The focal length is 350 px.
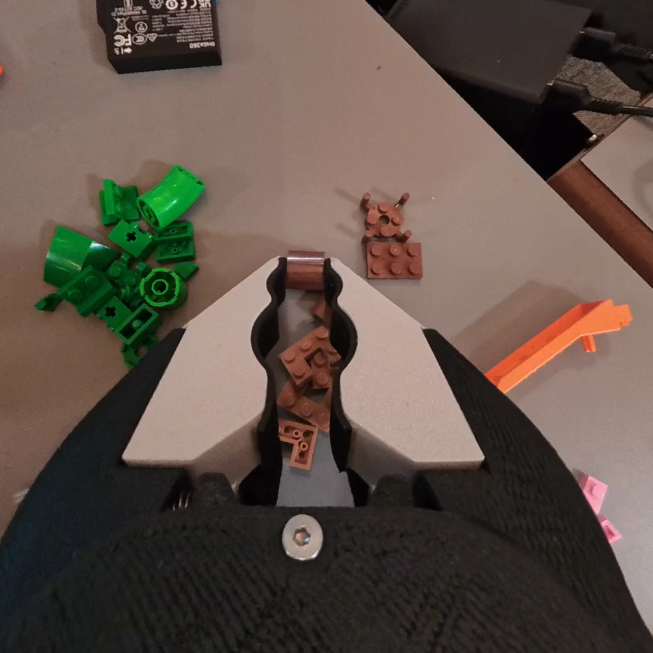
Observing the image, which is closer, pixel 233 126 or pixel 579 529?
pixel 579 529

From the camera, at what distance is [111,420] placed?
0.071 m

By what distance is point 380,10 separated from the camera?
0.204m

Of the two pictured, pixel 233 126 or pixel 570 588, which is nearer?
pixel 570 588

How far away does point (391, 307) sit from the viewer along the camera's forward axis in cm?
10.5

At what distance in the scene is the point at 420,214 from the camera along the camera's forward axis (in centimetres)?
15.9

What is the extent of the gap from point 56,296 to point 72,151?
0.069 metres

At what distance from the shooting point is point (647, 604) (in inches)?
6.08

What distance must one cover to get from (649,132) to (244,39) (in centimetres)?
20.1

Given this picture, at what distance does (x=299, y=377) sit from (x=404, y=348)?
0.062m

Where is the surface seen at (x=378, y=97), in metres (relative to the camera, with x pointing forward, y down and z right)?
(0.161, -0.111, 0.025)

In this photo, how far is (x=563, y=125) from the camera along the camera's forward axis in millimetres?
185

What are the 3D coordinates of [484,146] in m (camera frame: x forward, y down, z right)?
(0.163, -0.086, 0.074)

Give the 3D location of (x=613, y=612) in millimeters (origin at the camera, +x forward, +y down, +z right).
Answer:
(52, 37, 37)

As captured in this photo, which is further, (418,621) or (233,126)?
(233,126)

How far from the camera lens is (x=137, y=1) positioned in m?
0.143

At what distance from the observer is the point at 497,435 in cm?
7.3

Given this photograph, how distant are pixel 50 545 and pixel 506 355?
159 mm

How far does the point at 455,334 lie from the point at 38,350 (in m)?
0.177

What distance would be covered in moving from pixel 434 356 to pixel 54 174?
0.587 feet

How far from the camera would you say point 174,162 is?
0.499ft
